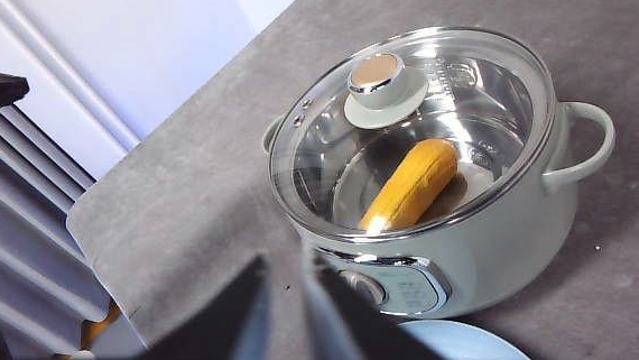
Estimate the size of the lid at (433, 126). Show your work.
True size ≈ 23.7 cm
Edge pixels: (272, 176), (553, 90)
Apparent size = √((553 − 272)² + (176 − 90)²) = 294 px
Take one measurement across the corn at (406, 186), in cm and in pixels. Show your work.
True size ≈ 4.1 cm
Edge pixels: (391, 175), (430, 204)
Apparent size = √((430 − 391)² + (204 − 175)²) = 49 px
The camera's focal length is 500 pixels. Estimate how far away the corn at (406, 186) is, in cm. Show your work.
Depth = focal length × true size ÷ apparent size = 500 × 4.1 ÷ 49 = 41.8 cm
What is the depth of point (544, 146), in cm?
34.8
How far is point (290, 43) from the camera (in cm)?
90.1
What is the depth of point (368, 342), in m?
0.09
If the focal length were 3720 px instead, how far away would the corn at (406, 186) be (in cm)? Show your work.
Depth = focal length × true size ÷ apparent size = 3720 × 4.1 ÷ 49 = 311.3 cm
